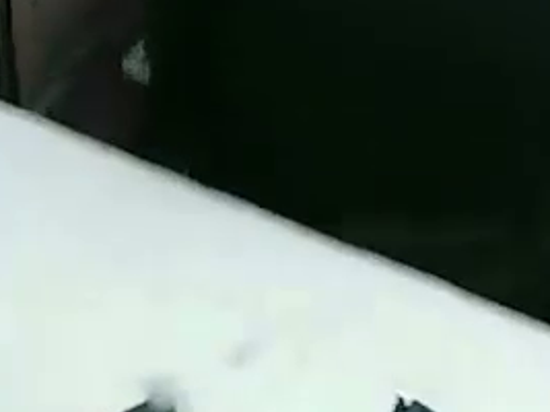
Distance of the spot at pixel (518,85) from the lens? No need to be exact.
Somewhere near 0.59 metres.
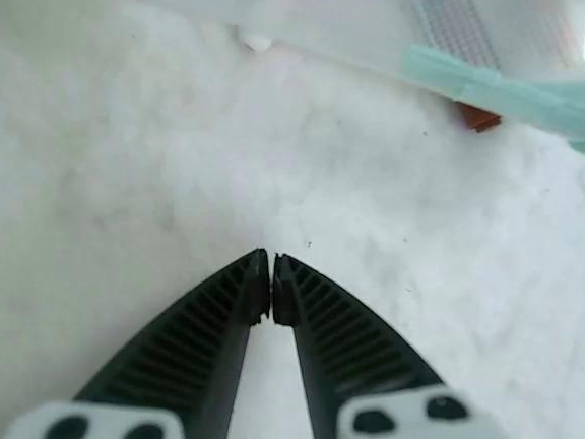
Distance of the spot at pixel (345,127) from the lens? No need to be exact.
Somewhere near 0.18 metres.
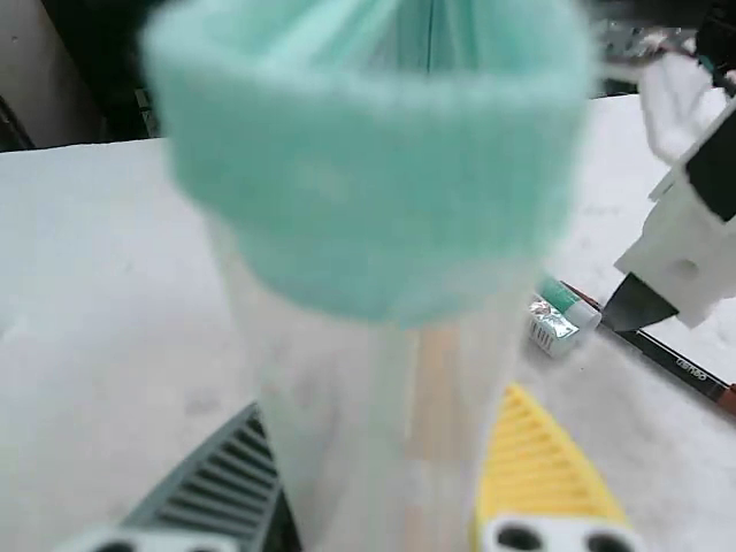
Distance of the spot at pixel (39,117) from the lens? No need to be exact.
Somewhere near 0.98 metres.
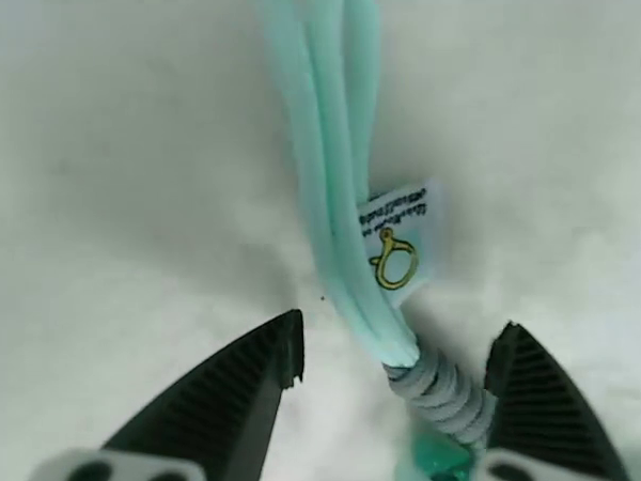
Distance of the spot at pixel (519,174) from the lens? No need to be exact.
Somewhere near 0.13 metres.
